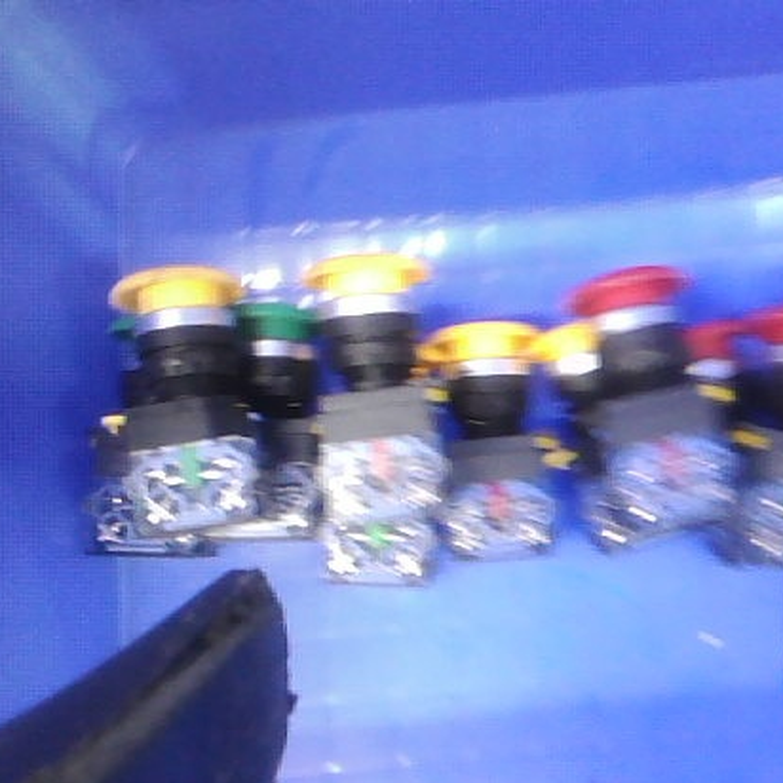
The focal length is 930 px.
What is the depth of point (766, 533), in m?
0.266
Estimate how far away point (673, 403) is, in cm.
27.2
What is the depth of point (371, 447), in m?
0.270
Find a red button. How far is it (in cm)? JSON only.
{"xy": [637, 286], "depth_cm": 27.8}
